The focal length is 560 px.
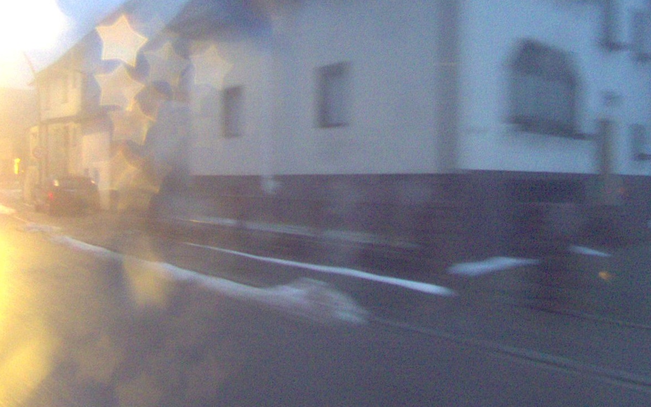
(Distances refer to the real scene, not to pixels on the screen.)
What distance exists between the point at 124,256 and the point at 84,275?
1.41 m

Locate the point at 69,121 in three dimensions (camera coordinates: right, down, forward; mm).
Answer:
(-11496, -3623, 26233)

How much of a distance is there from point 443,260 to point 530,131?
4131mm

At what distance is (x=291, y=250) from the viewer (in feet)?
31.5

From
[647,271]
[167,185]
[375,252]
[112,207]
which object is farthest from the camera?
[112,207]

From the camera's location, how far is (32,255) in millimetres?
12511

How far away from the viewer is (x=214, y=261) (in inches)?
414

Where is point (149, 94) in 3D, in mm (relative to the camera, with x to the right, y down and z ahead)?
(-5849, -3559, 19142)

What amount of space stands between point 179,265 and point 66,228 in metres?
9.78

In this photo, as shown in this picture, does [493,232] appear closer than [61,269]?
Yes

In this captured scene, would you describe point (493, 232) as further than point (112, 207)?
No

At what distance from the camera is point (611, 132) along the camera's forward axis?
41.9 feet

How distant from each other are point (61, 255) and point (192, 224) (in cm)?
271

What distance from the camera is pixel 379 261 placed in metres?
8.08

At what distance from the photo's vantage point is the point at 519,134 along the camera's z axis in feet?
32.0

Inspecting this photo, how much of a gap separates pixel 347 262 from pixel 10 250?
8933 mm

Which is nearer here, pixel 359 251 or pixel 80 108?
pixel 359 251

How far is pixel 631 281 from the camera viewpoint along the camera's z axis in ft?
26.0

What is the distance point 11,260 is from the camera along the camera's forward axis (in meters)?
11.7

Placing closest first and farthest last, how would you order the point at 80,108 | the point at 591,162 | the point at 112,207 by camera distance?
1. the point at 591,162
2. the point at 112,207
3. the point at 80,108

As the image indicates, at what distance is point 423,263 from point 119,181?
17.3 metres

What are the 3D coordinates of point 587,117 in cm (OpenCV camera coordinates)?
(575, -184, 1170)

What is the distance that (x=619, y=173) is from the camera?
12818mm
